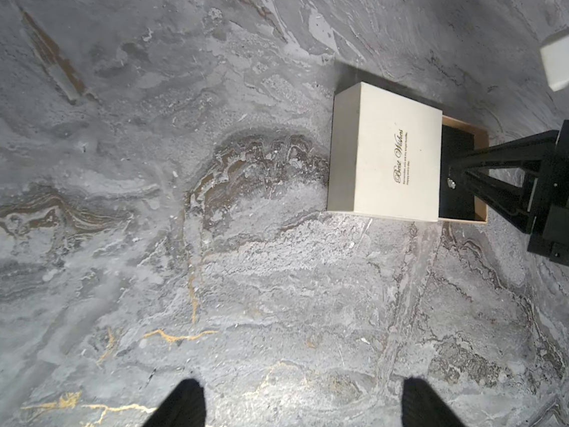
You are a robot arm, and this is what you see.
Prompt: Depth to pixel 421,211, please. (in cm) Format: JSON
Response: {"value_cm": 27.1}

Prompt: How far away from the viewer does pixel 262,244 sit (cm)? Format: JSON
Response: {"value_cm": 24.9}

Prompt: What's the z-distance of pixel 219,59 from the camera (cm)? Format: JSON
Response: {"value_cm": 23.6}

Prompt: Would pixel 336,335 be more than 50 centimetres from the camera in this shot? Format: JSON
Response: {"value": false}

